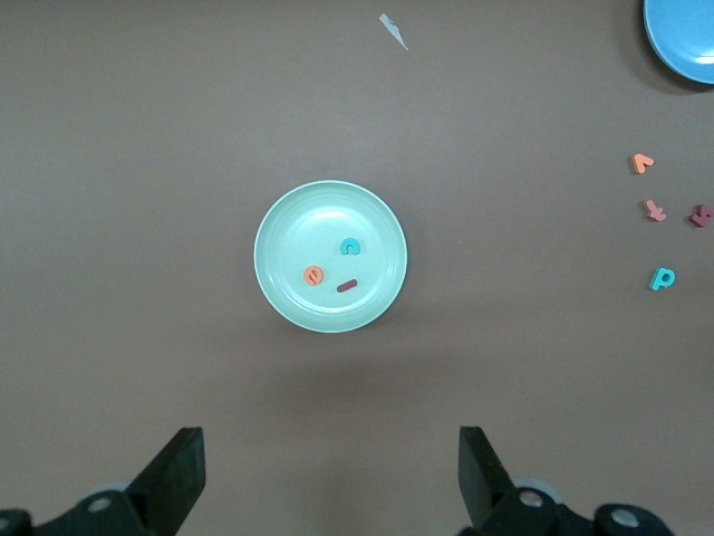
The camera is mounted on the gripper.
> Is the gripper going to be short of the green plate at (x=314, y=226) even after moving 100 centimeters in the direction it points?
no
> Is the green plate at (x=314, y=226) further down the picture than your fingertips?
No.
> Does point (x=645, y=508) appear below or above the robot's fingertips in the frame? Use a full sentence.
In the frame, point (x=645, y=508) is below the robot's fingertips.
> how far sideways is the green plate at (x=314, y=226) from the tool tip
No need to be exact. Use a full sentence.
The side offset from the fingertips to the green plate at (x=314, y=226) works out to 2 inches left.
